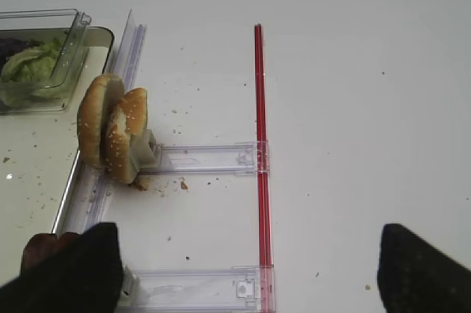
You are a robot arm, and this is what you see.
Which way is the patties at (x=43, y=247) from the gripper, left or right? Relative to the end effector, the patties at (x=43, y=247) falls on the left.
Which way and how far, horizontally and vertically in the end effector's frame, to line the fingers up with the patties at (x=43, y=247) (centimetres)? To center the patties at (x=43, y=247) on the tool axis, the gripper moves 14.8 centimetres to the left and 9.6 centimetres down.
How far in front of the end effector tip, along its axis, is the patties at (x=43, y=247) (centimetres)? Ignoring sideways offset, the patties at (x=43, y=247) are ahead of the fingertips along the gripper's axis by 13.5 centimetres.
